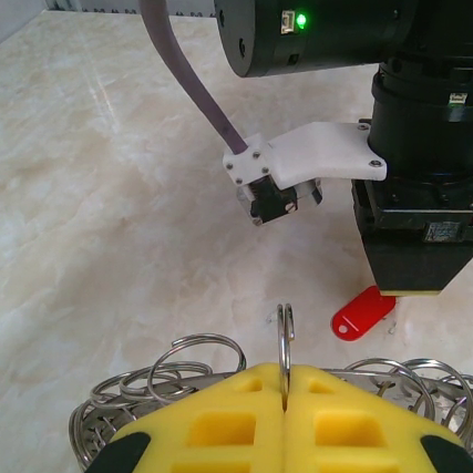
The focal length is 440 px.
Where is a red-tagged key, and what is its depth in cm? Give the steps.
Pixel: (369, 308)
Endpoints: (352, 300), (373, 325)
Size in the image = sqrt((373 - 352)^2 + (325 - 300)^2) = 33 px
True size: about 2.0 cm
Distance from the camera = focal length * true size / size in the image = 440 * 2.0 / 33 = 26.7 cm
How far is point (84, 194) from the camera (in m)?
0.383
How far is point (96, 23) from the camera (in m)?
0.625
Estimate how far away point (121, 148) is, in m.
0.422
